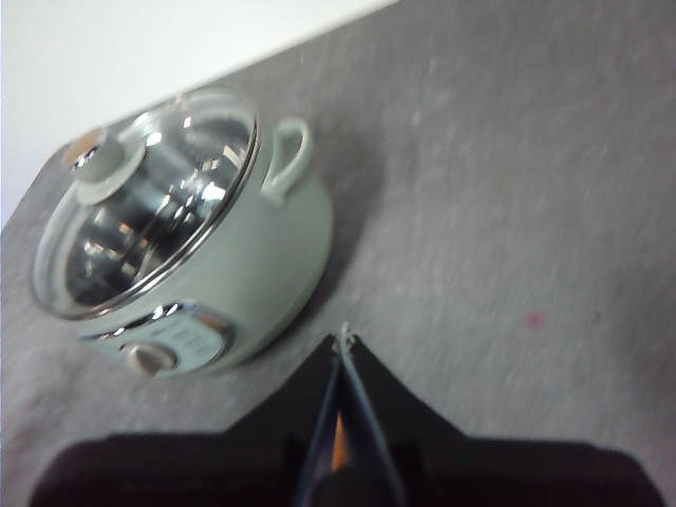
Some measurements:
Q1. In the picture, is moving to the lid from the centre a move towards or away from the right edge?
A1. away from

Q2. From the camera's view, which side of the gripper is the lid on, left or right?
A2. left

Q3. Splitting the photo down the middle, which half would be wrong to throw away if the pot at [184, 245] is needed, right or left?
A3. left

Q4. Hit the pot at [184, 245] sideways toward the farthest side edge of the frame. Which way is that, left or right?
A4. right

